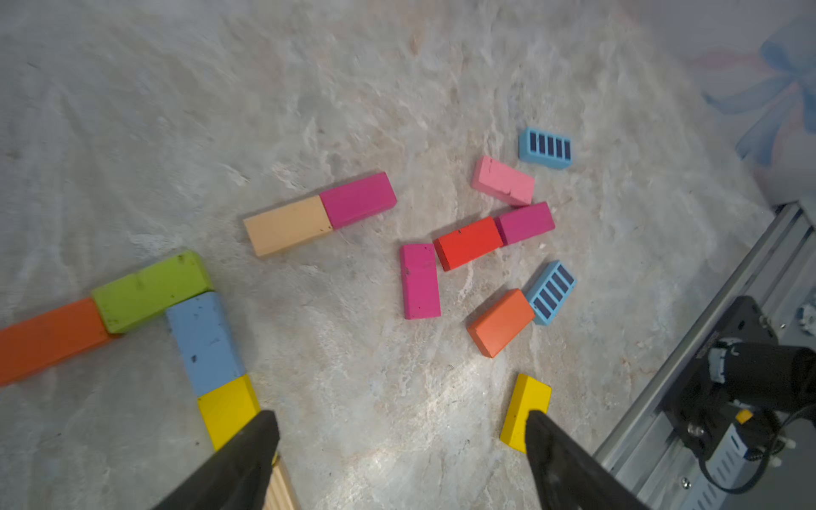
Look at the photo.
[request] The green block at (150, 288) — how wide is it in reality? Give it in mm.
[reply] 31
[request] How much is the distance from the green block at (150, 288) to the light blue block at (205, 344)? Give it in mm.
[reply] 51
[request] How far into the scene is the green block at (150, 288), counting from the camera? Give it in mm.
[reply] 194
